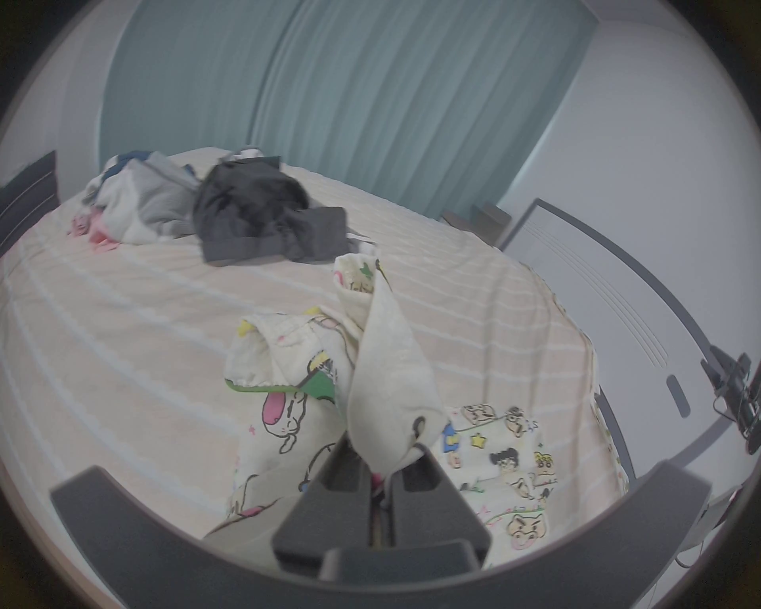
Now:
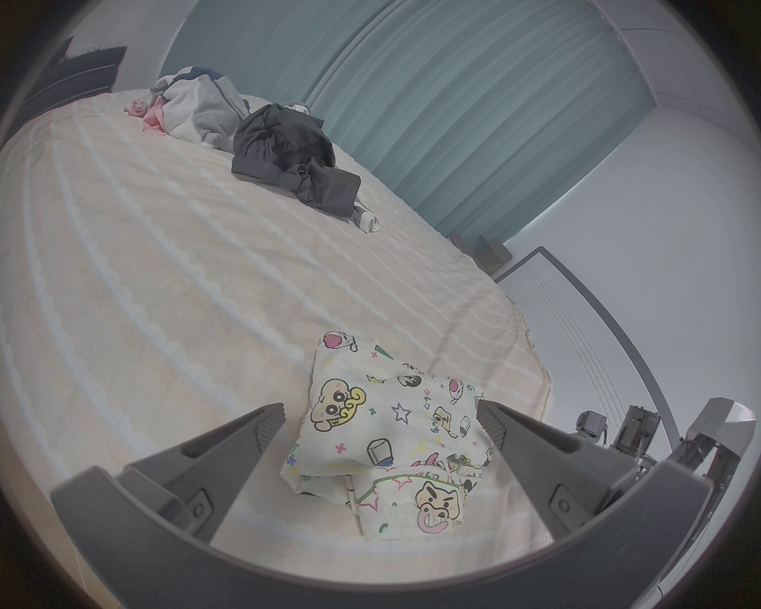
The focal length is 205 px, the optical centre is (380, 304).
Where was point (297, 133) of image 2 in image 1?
[258, 189]
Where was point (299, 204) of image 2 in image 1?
[291, 265]
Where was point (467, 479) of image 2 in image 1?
[545, 488]
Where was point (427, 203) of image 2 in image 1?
[410, 190]
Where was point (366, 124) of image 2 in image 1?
[320, 134]
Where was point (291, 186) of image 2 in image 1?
[276, 250]
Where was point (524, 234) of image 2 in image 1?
[515, 189]
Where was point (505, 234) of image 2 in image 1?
[496, 195]
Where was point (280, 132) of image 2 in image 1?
[239, 195]
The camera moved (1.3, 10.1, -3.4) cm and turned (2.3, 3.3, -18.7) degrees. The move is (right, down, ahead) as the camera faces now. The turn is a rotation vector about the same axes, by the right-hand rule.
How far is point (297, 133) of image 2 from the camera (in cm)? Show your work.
Match in image 1: (258, 189)
Lens distortion: too large to triangulate
Depth ≈ 31.7 cm
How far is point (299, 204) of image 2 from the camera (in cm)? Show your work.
Match in image 1: (291, 265)
Lens distortion: too large to triangulate
Depth ≈ 39.4 cm
